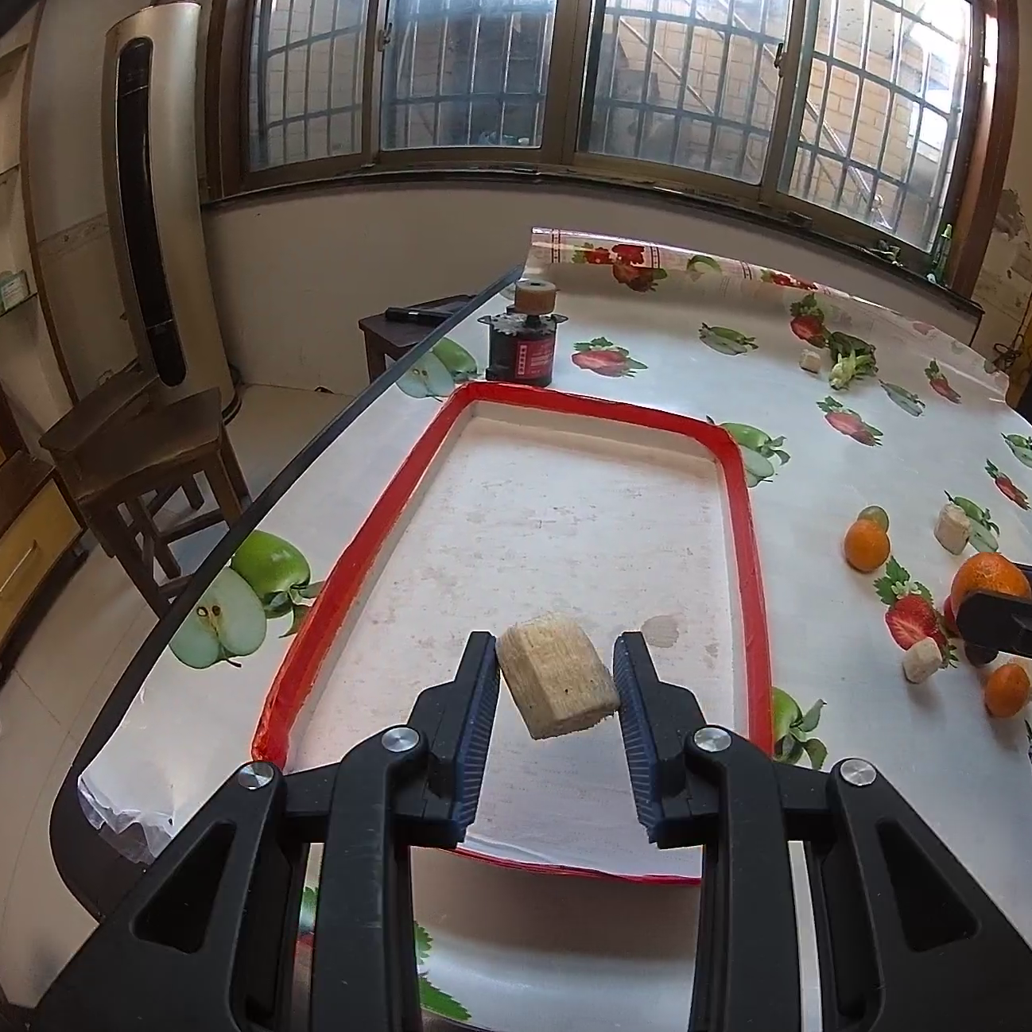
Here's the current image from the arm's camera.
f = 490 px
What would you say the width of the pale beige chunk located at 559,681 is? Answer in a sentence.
To grasp the pale beige chunk located at 559,681, the gripper must open about 2.2 centimetres.

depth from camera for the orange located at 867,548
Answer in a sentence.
The distance between the camera and the orange located at 867,548 comes out to 27.7 centimetres.

